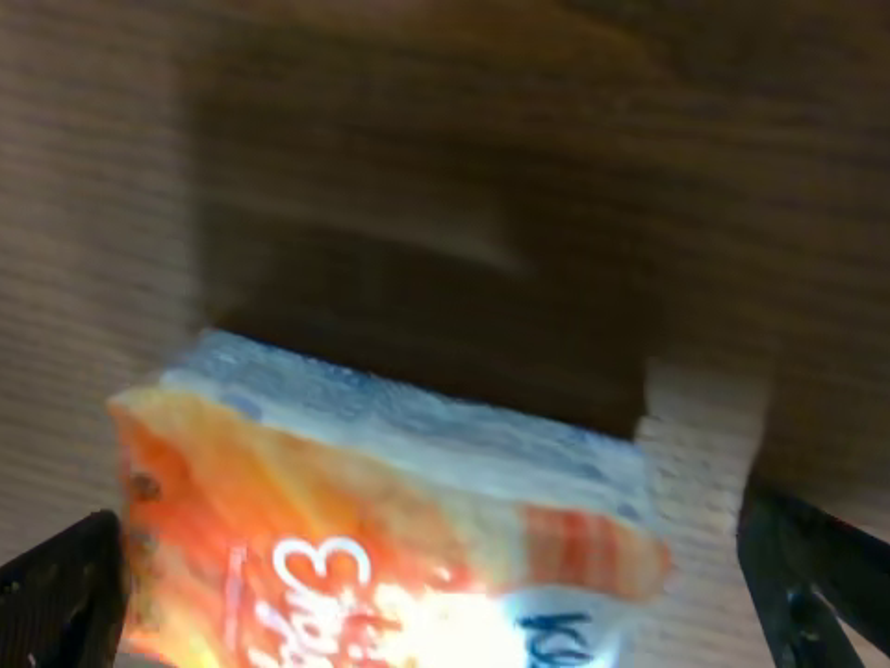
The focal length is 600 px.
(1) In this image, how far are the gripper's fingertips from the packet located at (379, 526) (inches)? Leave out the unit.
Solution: 0.9
